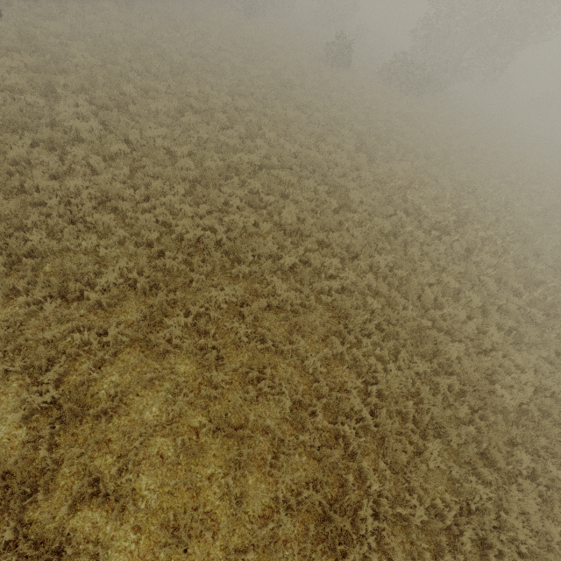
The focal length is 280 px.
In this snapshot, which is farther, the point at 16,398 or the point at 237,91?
the point at 237,91

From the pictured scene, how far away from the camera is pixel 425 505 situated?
5535 millimetres

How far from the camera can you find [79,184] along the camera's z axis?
8.05 m

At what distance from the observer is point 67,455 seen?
178 inches

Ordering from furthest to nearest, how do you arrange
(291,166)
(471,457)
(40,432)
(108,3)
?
(108,3), (291,166), (471,457), (40,432)

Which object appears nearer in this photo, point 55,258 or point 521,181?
point 55,258

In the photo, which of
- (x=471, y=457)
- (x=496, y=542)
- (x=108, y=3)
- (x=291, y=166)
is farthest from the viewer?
(x=108, y=3)

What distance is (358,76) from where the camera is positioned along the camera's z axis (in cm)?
2656

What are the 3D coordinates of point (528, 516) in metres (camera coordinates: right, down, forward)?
(5.15, 4.91, 5.83)

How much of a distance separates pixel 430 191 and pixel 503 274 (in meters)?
5.38

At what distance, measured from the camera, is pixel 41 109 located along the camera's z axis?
10.1 m

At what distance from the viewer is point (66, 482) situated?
4.28 metres

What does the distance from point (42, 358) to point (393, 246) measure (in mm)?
10689

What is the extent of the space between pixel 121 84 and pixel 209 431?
51.5ft

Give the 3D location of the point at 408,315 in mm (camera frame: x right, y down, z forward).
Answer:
(3900, 1059, 8578)

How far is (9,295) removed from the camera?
6.11 meters

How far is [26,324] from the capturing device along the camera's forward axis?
582cm

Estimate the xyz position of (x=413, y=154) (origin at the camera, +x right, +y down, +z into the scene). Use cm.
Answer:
(807, -764, 1705)

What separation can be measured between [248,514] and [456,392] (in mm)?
5766

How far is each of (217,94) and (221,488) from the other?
17515 mm

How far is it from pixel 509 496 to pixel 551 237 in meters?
15.3

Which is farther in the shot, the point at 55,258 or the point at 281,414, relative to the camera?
the point at 55,258

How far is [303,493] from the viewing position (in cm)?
511
